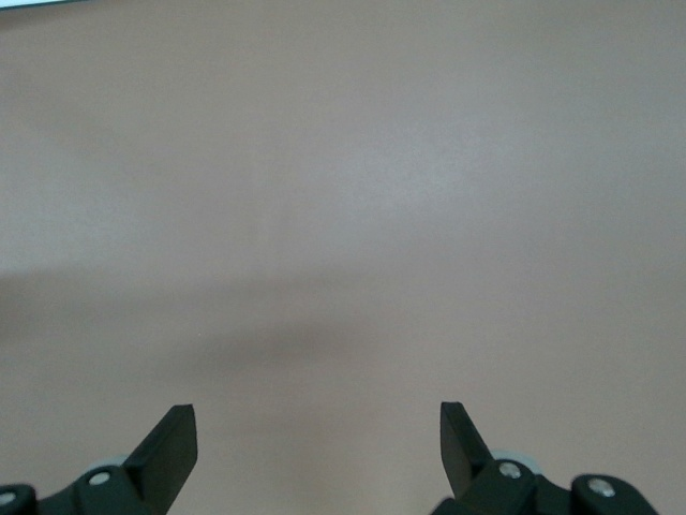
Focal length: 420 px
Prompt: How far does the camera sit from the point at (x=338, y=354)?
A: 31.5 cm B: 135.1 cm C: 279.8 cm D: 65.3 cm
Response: D

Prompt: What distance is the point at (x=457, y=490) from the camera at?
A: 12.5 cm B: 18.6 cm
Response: A

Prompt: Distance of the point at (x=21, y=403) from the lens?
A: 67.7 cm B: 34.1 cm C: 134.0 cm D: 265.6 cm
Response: A

